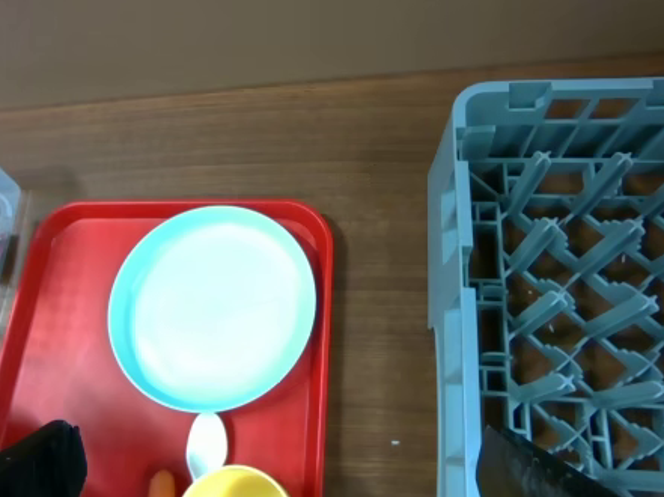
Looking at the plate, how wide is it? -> 184 mm
